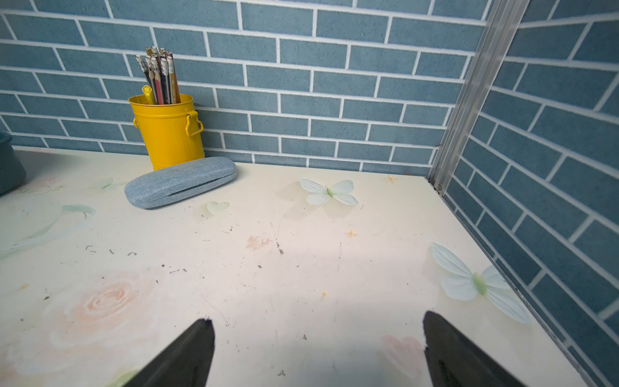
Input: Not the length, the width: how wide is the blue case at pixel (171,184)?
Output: It's about 5.3 centimeters across.
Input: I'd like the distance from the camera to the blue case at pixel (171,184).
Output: 32.8 centimeters, roughly.
